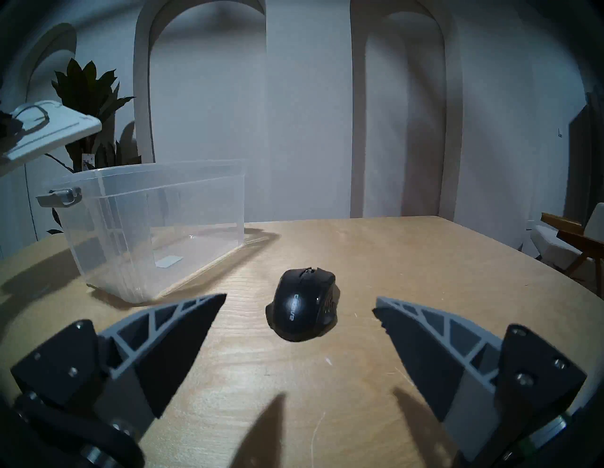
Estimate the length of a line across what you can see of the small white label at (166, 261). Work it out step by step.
True span ≈ 3.4 cm
Endpoints: (156, 266), (179, 255)
Apparent span = √((179 − 156)² + (266 − 255)²) = 25 px
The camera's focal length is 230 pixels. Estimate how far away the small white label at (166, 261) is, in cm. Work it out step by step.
Depth = focal length × true span ÷ apparent span = 230 × 3.4 ÷ 25 = 31.3 cm
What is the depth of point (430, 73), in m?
1.511
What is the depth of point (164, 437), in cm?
11.9
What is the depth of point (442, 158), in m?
1.695
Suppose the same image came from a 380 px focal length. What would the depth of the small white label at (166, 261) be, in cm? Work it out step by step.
Depth = focal length × true span ÷ apparent span = 380 × 3.4 ÷ 25 = 51.7 cm
